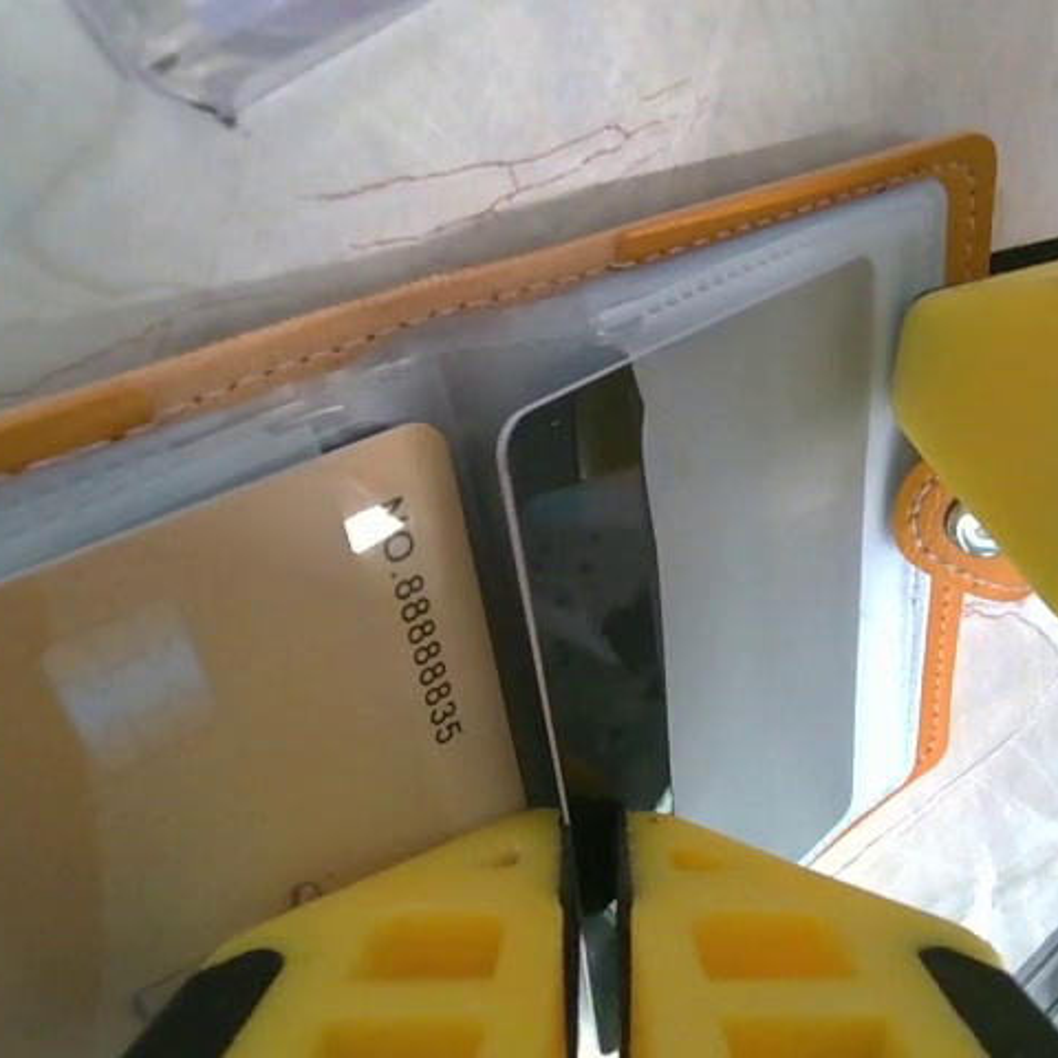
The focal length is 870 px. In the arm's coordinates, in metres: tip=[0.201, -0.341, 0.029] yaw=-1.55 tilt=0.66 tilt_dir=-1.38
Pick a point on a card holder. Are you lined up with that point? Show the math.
Card holder: pixel (781, 195)
Spot straight below the gripper: (589, 851)
Error right in the image ≈ 0.029 m
Error up in the image ≈ 0.066 m
Image right, in the arm's axes = (cos(yaw), sin(yaw)) = (cos(-1.55), sin(-1.55)) = (0.021, -1.000)
Image up, in the arm's axes = (-sin(yaw), cos(yaw)) = (1.000, 0.021)
Move = error right × image right + error up × image up = 0.029 × (0.021, -1.000) + 0.066 × (1.000, 0.021) = (0.067, -0.028) m
Goal = tip + move = (0.201, -0.341) + (0.067, -0.028) = (0.268, -0.369) m
Length of the move = √(0.067² + (-0.028)²) = 0.073 m
Lined up (within 0.02 m)? 0.073 ≥ 0.02, so no
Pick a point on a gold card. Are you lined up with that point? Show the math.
Gold card: pixel (186, 662)
Spot straight below the gripper: (589, 851)
Error right in the image ≈ -0.036 m
Error up in the image ≈ 0.036 m
Image right, in the arm's axes = (cos(yaw), sin(yaw)) = (cos(-1.55), sin(-1.55)) = (0.021, -1.000)
Image up, in the arm's axes = (-sin(yaw), cos(yaw)) = (1.000, 0.021)
Move = error right × image right + error up × image up = -0.036 × (0.021, -1.000) + 0.036 × (1.000, 0.021) = (0.035, 0.037) m
Goal = tip + move = (0.201, -0.341) + (0.035, 0.037) = (0.236, -0.304) m
Length of the move = √(0.035² + 0.037²) = 0.051 m
Lined up (within 0.02 m)? 0.051 ≥ 0.02, so no
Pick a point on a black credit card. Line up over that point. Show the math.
Black credit card: pixel (594, 574)
Spot straight below the gripper: (589, 851)
Error right in the image ≈ 0.000 m
Error up in the image ≈ 0.033 m
Image right, in the arm's axes = (cos(yaw), sin(yaw)) = (cos(-1.55), sin(-1.55)) = (0.021, -1.000)
Image up, in the arm's axes = (-sin(yaw), cos(yaw)) = (1.000, 0.021)
Move = error right × image right + error up × image up = 0.000 × (0.021, -1.000) + 0.033 × (1.000, 0.021) = (0.033, 0.001) m
Goal = tip + move = (0.201, -0.341) + (0.033, 0.001) = (0.234, -0.340) m
Length of the move = √(0.033² + 0.001²) = 0.033 m
Lined up to begin with (within 0.02 m)? 0.033 ≥ 0.02, so no
